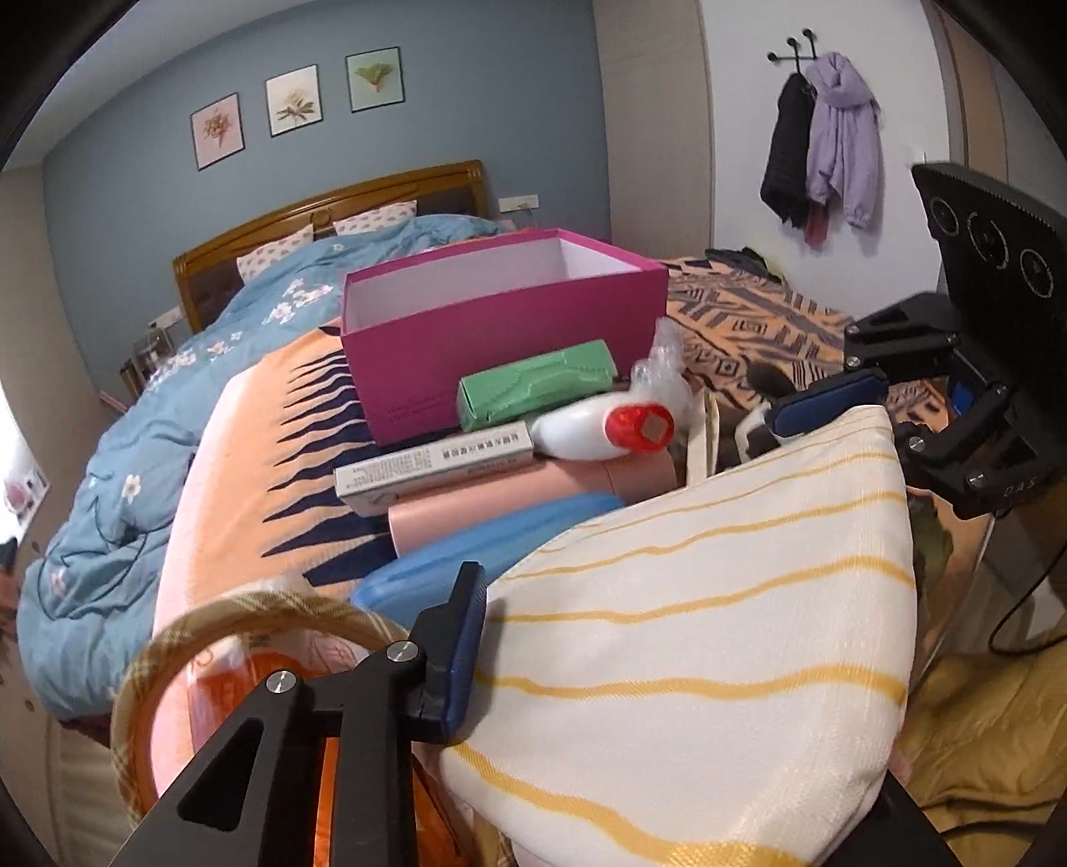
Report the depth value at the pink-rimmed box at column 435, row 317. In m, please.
0.285m.

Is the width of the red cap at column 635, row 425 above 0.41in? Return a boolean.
True

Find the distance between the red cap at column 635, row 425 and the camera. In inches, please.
7.1in.

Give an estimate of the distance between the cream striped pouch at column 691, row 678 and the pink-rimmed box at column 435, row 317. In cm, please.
29.0cm.

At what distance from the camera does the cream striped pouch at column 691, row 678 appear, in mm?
56mm.

